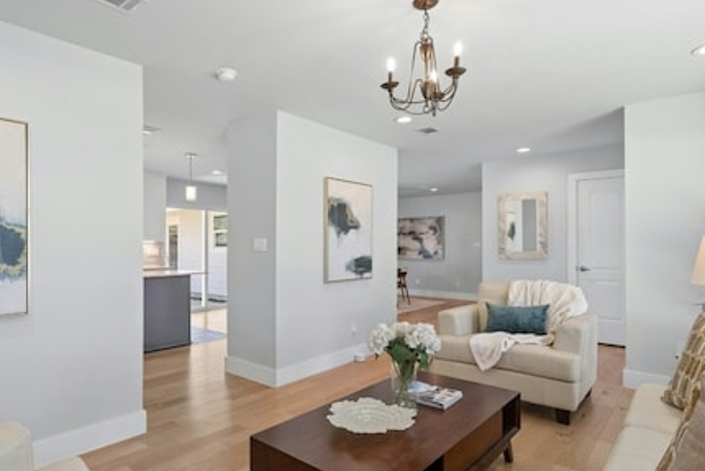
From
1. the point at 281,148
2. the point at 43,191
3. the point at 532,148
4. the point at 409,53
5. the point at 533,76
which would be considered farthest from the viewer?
the point at 532,148

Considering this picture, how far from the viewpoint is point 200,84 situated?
314 centimetres

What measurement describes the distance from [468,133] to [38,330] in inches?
166

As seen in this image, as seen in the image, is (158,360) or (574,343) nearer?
(574,343)

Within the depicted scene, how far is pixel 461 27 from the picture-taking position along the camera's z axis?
2457mm

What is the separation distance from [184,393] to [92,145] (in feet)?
6.88

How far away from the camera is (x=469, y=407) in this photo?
223 centimetres

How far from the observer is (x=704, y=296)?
3.72 m

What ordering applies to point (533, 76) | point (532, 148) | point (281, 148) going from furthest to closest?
point (532, 148) → point (281, 148) → point (533, 76)

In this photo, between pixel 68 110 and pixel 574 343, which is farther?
pixel 574 343

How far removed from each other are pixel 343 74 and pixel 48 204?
2.04 m

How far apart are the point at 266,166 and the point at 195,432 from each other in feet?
7.40

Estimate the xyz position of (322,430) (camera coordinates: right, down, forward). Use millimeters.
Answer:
(-146, 877, 1887)

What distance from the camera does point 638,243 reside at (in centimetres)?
393

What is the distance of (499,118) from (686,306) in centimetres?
217

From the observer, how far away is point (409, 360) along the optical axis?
2141 mm

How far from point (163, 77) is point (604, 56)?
2.91 metres

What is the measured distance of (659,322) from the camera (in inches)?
152

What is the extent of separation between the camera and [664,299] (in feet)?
12.6

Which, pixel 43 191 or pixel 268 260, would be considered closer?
pixel 43 191

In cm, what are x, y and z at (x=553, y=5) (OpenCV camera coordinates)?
(97, -113, 232)

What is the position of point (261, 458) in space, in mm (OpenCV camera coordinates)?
(-392, 943, 1743)

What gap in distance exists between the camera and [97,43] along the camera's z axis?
2.42 metres
